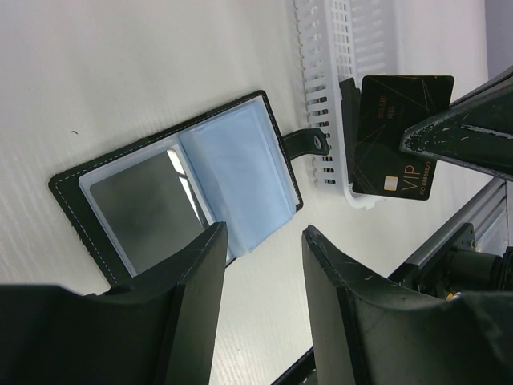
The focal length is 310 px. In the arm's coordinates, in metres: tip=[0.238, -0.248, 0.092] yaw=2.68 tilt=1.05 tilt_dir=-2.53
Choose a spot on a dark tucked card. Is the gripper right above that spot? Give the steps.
Dark tucked card: pixel (394, 102)
Spot straight below the gripper: (195, 222)
Offset right in the picture ≈ 0.102 m
Offset up in the picture ≈ 0.078 m
Picture right, in the arm's axes = (cos(yaw), sin(yaw)) = (cos(2.68), sin(2.68)) = (-0.895, 0.445)
Picture up, in the arm's axes = (-sin(yaw), cos(yaw)) = (-0.445, -0.895)
Move = offset right × picture right + offset up × picture up = 0.102 × (-0.895, 0.445) + 0.078 × (-0.445, -0.895) = (-0.126, -0.024) m
Goal = tip + move = (0.238, -0.248) + (-0.126, -0.024) = (0.112, -0.272) m
Distance to move = √((-0.126)² + (-0.024)²) = 0.128 m
Lined up (within 0.02 m)? 0.128 ≥ 0.02, so no
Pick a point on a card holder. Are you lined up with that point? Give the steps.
Card holder: pixel (136, 202)
Spot straight below the gripper: (195, 222)
Offset right in the picture ≈ -0.037 m
Offset up in the picture ≈ 0.014 m
Picture right, in the arm's axes = (cos(yaw), sin(yaw)) = (cos(2.68), sin(2.68)) = (-0.895, 0.445)
Picture up, in the arm's axes = (-sin(yaw), cos(yaw)) = (-0.445, -0.895)
Move = offset right × picture right + offset up × picture up = -0.037 × (-0.895, 0.445) + 0.014 × (-0.445, -0.895) = (0.027, -0.029) m
Goal = tip + move = (0.238, -0.248) + (0.027, -0.029) = (0.265, -0.277) m
Distance to move = √(0.027² + (-0.029)²) = 0.040 m
Lined up (within 0.02 m)? 0.040 ≥ 0.02, so no
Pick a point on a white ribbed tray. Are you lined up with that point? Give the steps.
White ribbed tray: pixel (346, 35)
Spot straight below the gripper: (195, 222)
Offset right in the picture ≈ 0.159 m
Offset up in the picture ≈ 0.171 m
Picture right, in the arm's axes = (cos(yaw), sin(yaw)) = (cos(2.68), sin(2.68)) = (-0.895, 0.445)
Picture up, in the arm's axes = (-sin(yaw), cos(yaw)) = (-0.445, -0.895)
Move = offset right × picture right + offset up × picture up = 0.159 × (-0.895, 0.445) + 0.171 × (-0.445, -0.895) = (-0.218, -0.082) m
Goal = tip + move = (0.238, -0.248) + (-0.218, -0.082) = (0.020, -0.330) m
Distance to move = √((-0.218)² + (-0.082)²) = 0.233 m
Lined up (within 0.02 m)? 0.233 ≥ 0.02, so no
